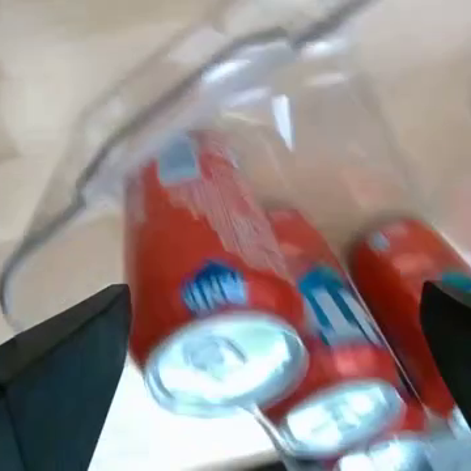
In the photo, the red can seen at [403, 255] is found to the right of the gripper.
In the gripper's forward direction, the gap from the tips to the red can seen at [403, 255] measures 0.16 m.
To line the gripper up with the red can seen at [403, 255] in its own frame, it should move 0.10 m right and 0.05 m down.
